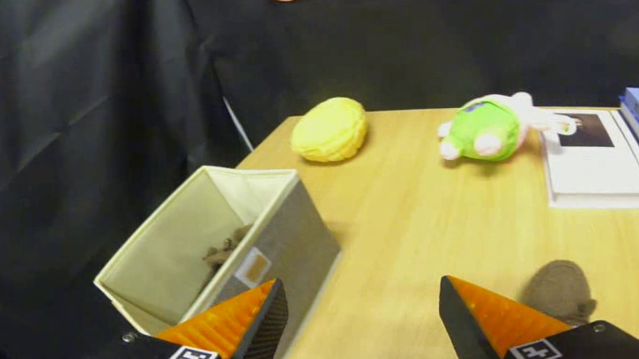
[INFO] Euclidean the open grey fabric storage box located at (194, 248)–the green plush toy located at (487, 128): 46.4 centimeters
[INFO] the yellow knitted ball located at (330, 129) span across: 15.1 centimeters
[INFO] which farther the brown rounded shoe located at (559, 290) or the yellow knitted ball located at (330, 129): the yellow knitted ball
